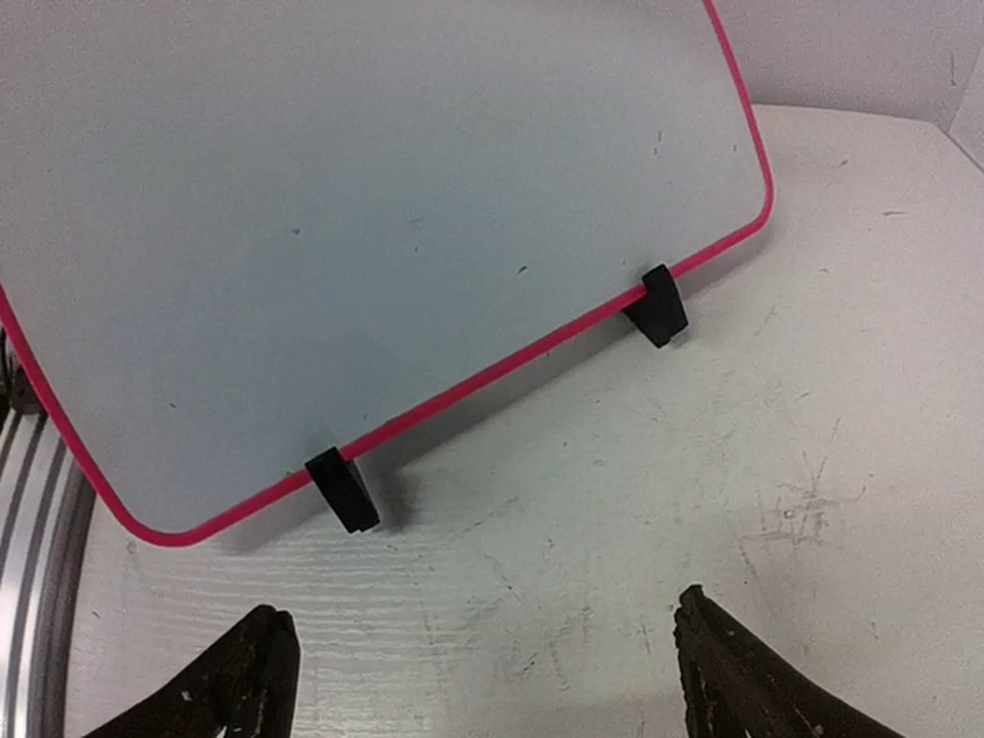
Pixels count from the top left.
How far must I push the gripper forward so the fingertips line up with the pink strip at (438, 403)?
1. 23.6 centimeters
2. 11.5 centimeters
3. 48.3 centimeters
2. 11.5 centimeters
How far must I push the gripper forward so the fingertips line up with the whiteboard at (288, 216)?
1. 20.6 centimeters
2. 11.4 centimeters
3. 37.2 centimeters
2. 11.4 centimeters
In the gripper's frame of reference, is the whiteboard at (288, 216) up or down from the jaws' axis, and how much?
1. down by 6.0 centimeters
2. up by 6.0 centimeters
2. up by 6.0 centimeters
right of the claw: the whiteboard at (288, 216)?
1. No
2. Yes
1. No
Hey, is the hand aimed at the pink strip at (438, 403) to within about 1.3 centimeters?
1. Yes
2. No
2. No
